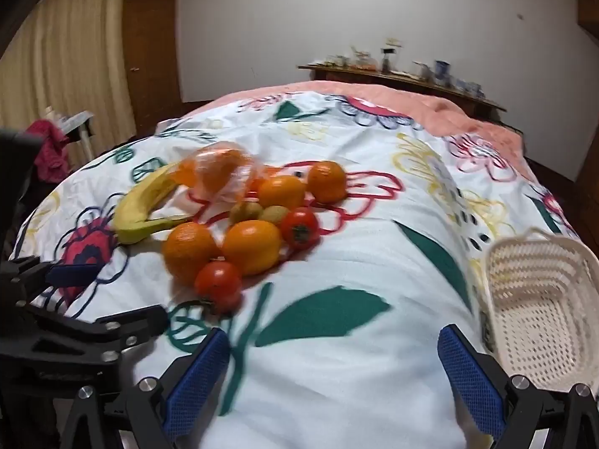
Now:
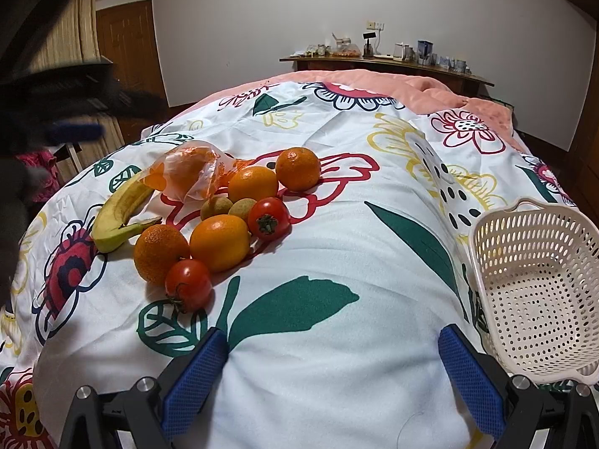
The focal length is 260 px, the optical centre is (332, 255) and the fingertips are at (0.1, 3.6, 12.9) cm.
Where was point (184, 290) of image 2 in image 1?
[215, 291]
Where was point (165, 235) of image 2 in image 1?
[199, 234]
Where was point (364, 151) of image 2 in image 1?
[389, 171]
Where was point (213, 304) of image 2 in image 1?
[243, 307]
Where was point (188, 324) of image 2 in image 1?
[216, 326]
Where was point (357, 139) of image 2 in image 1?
[383, 158]
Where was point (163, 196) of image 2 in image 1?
[189, 193]
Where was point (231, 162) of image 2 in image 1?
[261, 168]
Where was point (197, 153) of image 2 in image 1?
[231, 155]
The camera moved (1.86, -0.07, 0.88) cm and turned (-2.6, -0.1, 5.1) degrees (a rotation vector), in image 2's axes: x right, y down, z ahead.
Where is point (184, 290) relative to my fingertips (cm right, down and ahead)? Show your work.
Same point in image 1: (215, 291)
Lens distortion: too large to triangulate
Depth by eye ≈ 12.3 cm
Right of the camera ≈ -8.0 cm
Down from the camera ≈ 1.9 cm
Offset = (right, down, depth) - fingertips = (-8.0, 1.9, 12.3) - (0.1, 3.6, 12.9) = (-8.1, -1.7, -0.6) cm
If I closed now, would that point be between the fingertips? no
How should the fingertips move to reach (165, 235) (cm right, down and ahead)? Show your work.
Same point in image 1: (199, 234)
Lens distortion: too large to triangulate
Depth by eye ≈ 13.5 cm
Right of the camera ≈ -10.2 cm
Down from the camera ≈ -1.2 cm
Offset = (right, down, depth) - fingertips = (-10.2, -1.2, 13.5) - (0.1, 3.6, 12.9) = (-10.3, -4.8, 0.6) cm
If I closed now, would that point be between the fingertips? no
